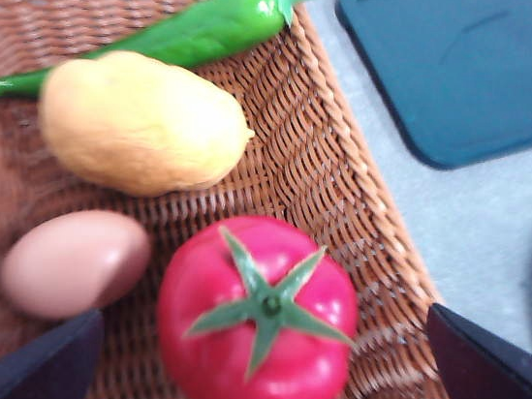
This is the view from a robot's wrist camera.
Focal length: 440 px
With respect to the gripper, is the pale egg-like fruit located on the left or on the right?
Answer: Pretty sure it's left.
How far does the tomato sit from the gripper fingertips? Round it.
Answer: I'd put it at 3 cm.
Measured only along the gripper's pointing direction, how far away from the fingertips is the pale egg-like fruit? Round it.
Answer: Looks like 6 cm.
